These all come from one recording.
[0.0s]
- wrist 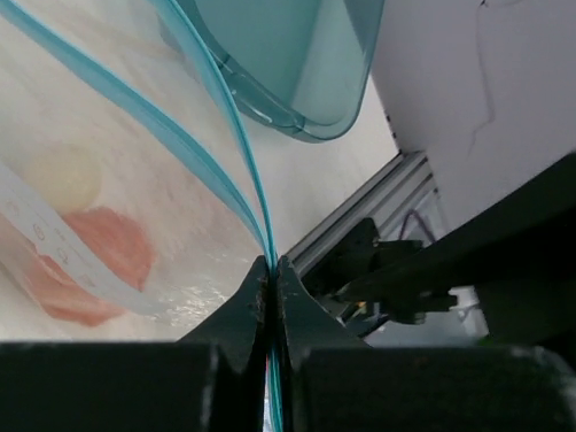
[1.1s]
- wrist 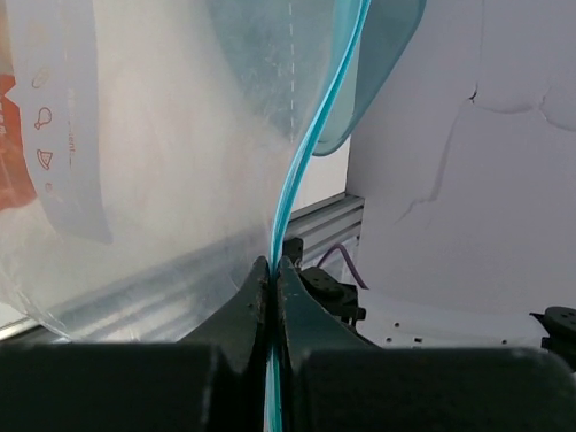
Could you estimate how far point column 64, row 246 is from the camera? 34.8 cm
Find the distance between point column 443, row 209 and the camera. 73.3 cm
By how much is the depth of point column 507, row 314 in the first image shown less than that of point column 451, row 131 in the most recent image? 47.7 cm
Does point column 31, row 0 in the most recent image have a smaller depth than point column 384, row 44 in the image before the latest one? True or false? true
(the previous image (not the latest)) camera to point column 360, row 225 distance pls 62.0 cm
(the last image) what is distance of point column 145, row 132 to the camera 38.5 cm
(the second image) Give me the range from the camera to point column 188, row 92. 41.4 cm
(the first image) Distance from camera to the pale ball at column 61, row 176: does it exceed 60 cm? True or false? false
